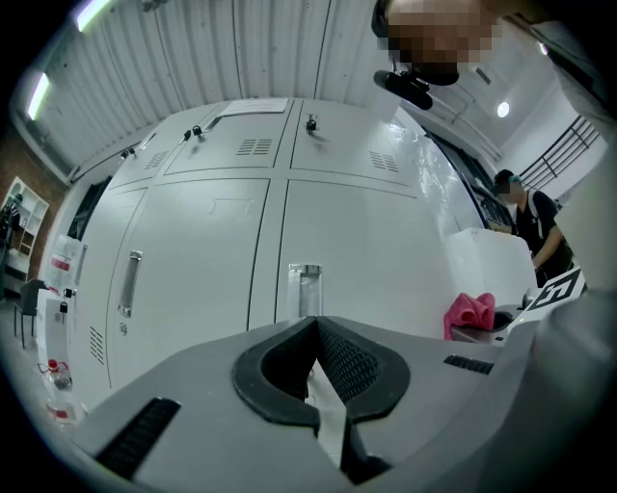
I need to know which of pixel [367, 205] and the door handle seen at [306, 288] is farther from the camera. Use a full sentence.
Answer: Of pixel [367, 205] and the door handle seen at [306, 288], the one farther from the camera is pixel [367, 205].
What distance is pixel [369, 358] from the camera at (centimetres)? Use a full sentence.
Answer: Relative to the camera, pixel [369, 358] sits at a depth of 5.6 centimetres.
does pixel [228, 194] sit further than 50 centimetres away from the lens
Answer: No
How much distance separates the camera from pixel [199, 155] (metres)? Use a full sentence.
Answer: Pixel [199, 155] has a depth from the camera of 0.246 metres.
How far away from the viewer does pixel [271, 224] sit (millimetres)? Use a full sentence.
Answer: Pixel [271, 224] has a depth from the camera of 200 millimetres.
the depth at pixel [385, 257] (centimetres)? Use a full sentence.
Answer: The depth of pixel [385, 257] is 19.9 centimetres.
